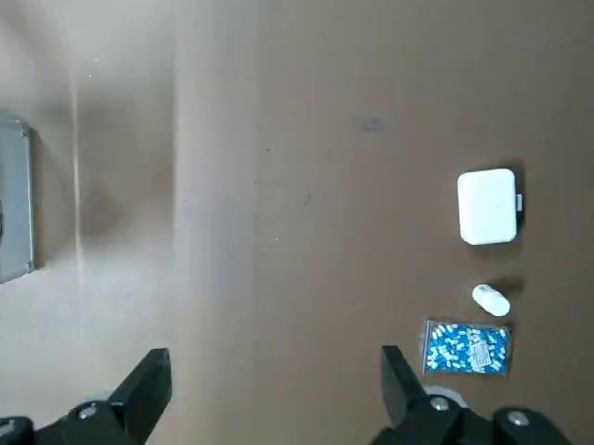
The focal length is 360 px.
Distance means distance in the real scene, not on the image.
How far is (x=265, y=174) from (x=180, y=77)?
196mm

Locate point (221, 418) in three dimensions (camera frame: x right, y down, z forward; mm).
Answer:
(-135, 341, 625)

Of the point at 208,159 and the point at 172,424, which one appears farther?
the point at 172,424

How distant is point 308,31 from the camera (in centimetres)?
52.7

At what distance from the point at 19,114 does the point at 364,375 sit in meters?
0.70

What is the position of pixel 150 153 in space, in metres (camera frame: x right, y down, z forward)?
(-0.232, -0.112, 0.564)

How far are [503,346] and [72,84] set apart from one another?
800 millimetres

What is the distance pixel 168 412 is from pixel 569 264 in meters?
0.71

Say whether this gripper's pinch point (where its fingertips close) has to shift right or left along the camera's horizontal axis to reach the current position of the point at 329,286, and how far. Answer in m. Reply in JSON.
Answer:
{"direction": "right", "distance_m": 0.060}

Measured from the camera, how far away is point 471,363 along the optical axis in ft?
1.90

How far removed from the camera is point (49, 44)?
548 millimetres

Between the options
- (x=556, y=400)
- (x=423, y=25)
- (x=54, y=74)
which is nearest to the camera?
(x=423, y=25)

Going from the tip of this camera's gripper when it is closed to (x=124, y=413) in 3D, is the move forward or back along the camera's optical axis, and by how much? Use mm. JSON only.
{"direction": "back", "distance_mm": 50}

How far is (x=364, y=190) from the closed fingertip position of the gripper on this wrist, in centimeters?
43.0

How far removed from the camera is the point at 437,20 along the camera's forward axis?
517mm

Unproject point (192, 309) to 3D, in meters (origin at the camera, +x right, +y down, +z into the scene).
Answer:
(-0.176, 0.142, 0.599)

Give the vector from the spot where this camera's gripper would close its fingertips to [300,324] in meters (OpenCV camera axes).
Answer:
(0.012, 0.111, 0.438)

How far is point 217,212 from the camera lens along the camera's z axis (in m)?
0.57

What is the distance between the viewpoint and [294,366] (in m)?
0.60

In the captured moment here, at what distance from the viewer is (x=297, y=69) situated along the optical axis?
1.756ft

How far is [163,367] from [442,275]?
0.52m

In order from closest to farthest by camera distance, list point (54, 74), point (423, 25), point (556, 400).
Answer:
point (423, 25) → point (54, 74) → point (556, 400)

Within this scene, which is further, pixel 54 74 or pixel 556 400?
pixel 556 400

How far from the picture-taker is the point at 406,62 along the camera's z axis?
20.74 inches

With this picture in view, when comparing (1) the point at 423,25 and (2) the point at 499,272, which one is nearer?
(1) the point at 423,25

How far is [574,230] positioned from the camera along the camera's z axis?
55.1 cm

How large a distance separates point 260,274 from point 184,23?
40.2 cm
